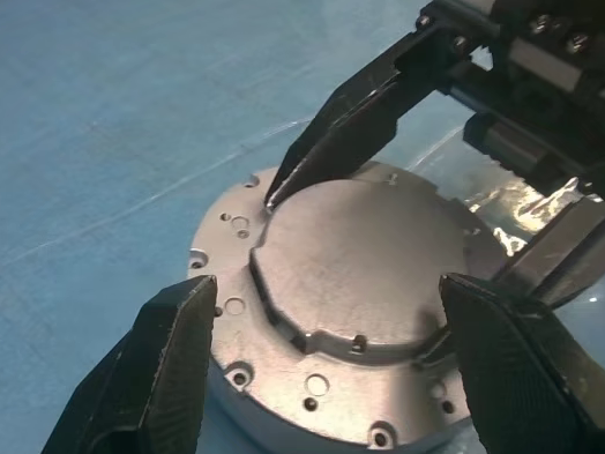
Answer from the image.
What distance is the point at (427, 332) from the camera at?
approx. 111 mm
How far into the scene is the point at (428, 372), counting from the camera?
approx. 111 mm
I'm trying to tell which is farther from the camera, the motor housing at (341, 315) or the point at (581, 389).
the motor housing at (341, 315)
How far into the scene is the point at (330, 361), counting from the camera?
approx. 109 mm
Could you estimate how far the point at (585, 149) is from the camera?
approx. 132 mm
